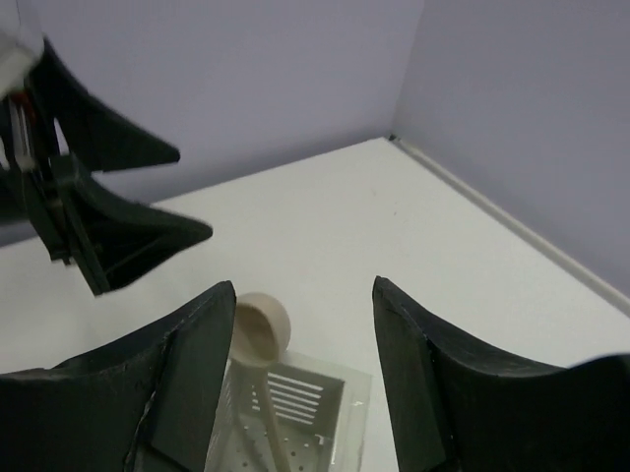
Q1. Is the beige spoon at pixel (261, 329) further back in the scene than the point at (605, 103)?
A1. no

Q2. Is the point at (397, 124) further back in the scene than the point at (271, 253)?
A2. yes

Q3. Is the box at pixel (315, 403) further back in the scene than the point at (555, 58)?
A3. no

